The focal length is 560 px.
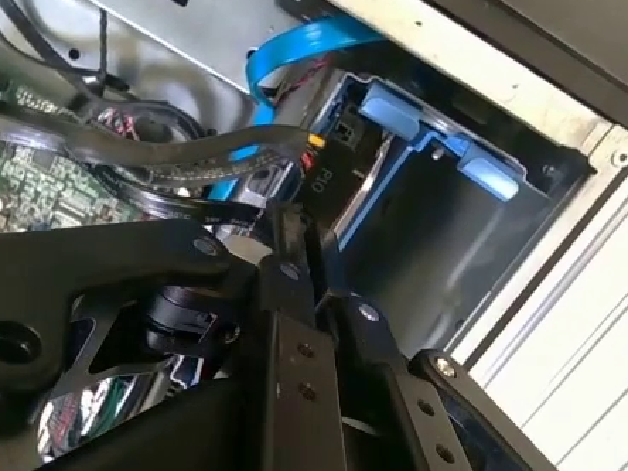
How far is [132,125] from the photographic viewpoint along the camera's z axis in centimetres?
28.6

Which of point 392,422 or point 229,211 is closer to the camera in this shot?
point 392,422

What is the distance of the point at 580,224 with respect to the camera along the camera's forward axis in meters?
0.16

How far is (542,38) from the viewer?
13.9cm

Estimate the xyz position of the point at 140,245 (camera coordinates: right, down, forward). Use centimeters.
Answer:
(-3.2, 0.2, 10.2)

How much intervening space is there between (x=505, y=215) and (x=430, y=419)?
10.8cm

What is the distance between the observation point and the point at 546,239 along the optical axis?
15.9 cm

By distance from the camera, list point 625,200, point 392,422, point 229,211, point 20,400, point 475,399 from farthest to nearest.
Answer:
point 625,200
point 229,211
point 475,399
point 392,422
point 20,400

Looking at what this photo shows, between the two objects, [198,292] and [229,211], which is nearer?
[198,292]

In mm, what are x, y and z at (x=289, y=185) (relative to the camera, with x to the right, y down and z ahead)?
(-8, -15, 170)

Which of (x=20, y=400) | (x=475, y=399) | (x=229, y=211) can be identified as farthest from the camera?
(x=229, y=211)

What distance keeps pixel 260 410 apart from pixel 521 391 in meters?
0.31

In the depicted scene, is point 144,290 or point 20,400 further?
point 144,290

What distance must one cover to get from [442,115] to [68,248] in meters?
0.11

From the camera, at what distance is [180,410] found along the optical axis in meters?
0.08

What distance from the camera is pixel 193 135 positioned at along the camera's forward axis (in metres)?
0.29

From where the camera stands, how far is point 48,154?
0.29m

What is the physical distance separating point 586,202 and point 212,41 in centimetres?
13.6

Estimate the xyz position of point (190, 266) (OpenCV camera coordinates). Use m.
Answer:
(-0.023, 0.006, 0.104)

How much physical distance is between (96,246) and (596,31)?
0.404 feet

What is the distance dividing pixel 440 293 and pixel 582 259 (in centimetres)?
16.1

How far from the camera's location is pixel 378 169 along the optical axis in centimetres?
17.1

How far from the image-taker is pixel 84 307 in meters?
0.09
